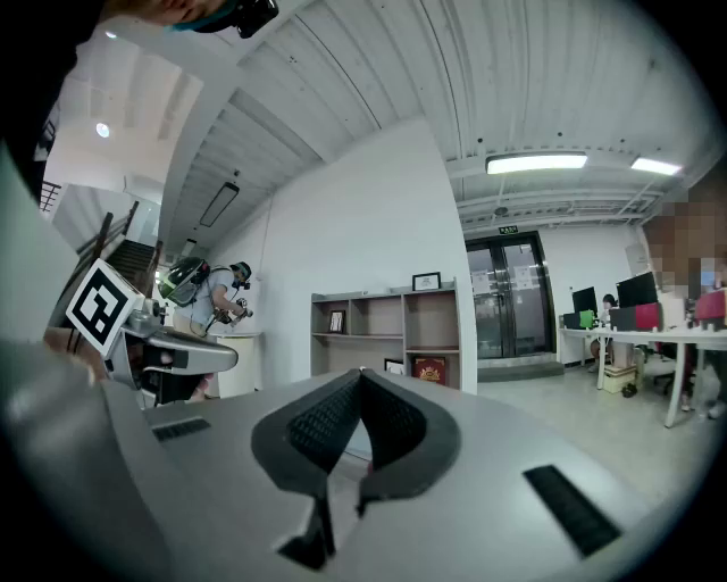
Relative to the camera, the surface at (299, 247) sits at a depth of 1.49 metres.
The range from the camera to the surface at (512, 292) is 2.62 metres.
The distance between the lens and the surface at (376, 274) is 1.06 metres.
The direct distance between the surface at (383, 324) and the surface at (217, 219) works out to 3.44 metres.
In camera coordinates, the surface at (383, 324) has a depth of 0.98 metres.
